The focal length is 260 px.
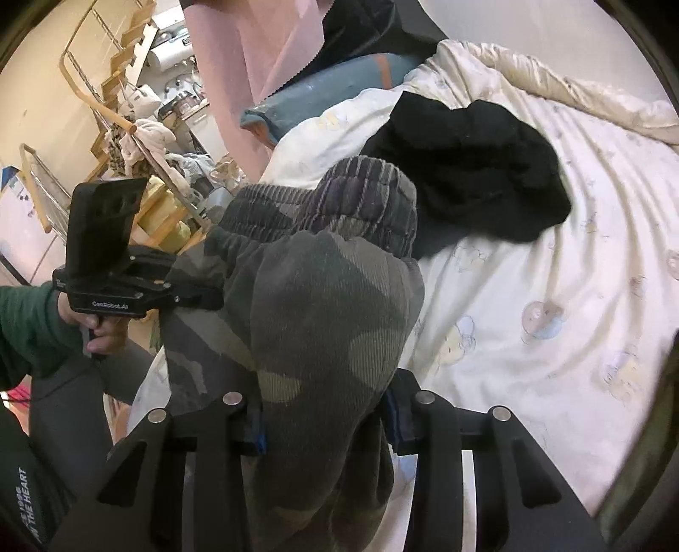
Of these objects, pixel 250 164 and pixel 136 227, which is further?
pixel 136 227

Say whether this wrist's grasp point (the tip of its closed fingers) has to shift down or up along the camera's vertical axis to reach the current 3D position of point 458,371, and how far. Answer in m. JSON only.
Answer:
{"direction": "down", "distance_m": 0.041}

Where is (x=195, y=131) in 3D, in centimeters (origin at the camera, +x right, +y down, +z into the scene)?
(-122.3, -136.7, 184.7)

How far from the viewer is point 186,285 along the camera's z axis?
7.77 inches

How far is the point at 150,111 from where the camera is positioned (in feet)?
4.302

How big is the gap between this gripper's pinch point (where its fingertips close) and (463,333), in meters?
0.152

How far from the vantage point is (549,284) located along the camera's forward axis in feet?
0.647

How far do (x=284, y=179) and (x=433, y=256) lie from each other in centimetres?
31.2

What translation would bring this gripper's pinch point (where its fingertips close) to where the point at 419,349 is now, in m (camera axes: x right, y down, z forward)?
(0.082, 0.026, 0.101)

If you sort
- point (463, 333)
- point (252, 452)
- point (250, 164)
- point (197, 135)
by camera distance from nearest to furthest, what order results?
point (252, 452) → point (463, 333) → point (250, 164) → point (197, 135)

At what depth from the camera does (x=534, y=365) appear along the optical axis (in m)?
0.167

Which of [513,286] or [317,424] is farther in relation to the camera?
[513,286]

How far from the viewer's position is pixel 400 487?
6.07 inches

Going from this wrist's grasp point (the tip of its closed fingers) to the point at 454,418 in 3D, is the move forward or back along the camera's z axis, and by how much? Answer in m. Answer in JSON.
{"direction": "back", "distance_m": 0.062}

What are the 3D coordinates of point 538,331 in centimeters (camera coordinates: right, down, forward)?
(19.0, 4.5, 18.1)

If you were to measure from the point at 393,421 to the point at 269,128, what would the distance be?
522 millimetres

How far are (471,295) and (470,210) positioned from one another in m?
0.116

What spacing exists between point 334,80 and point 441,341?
59.6 centimetres

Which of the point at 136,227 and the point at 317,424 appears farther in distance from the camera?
the point at 136,227

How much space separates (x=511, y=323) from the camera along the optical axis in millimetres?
200

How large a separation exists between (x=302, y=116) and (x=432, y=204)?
1.104ft

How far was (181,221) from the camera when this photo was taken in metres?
1.598

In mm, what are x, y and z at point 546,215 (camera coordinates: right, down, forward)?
(264, -82, 231)

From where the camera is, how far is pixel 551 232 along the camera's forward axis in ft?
0.735

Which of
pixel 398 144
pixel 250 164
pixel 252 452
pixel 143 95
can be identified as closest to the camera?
pixel 252 452

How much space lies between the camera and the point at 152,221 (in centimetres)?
146.2

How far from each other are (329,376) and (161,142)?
1523 millimetres
